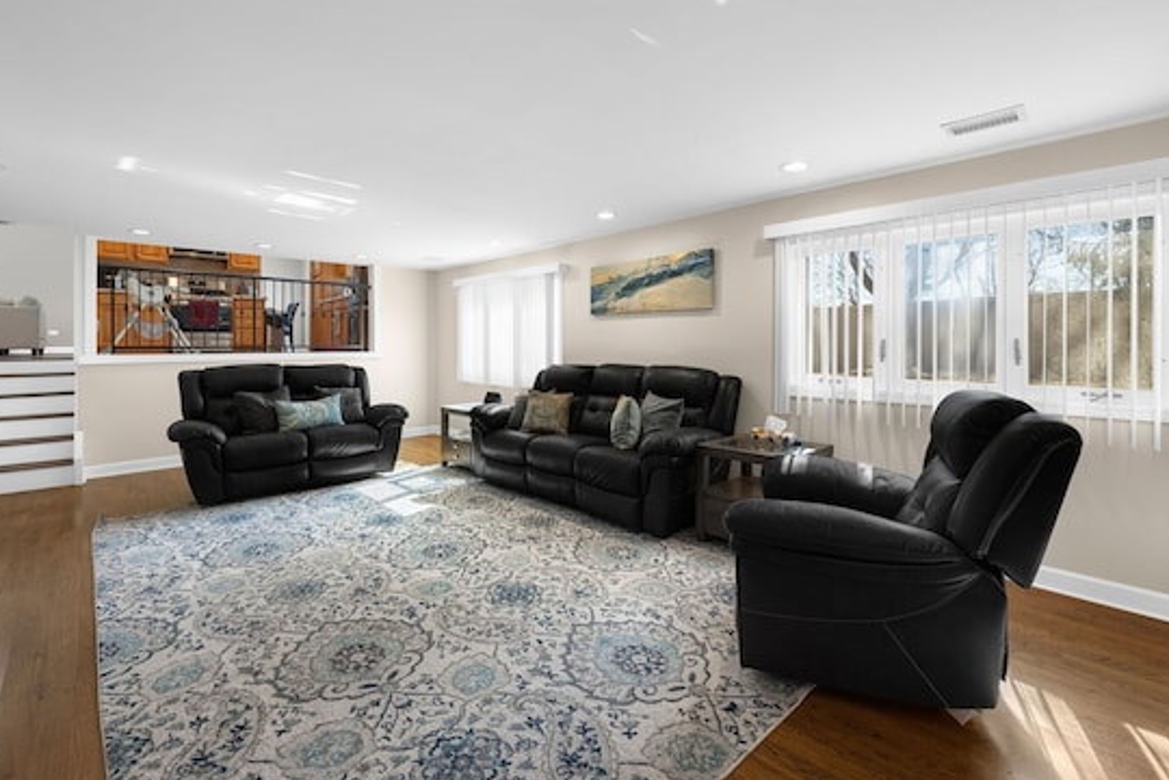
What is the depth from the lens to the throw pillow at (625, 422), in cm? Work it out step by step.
Edges: (625, 394), (625, 450)
True size across the view ≈ 39.3 cm
Apparent size = 450 - 394 = 56 px
Focal length ≈ 570 px
Distance from the camera = focal length * true size / apparent size = 570 * 39.3 / 56 = 400.0 cm
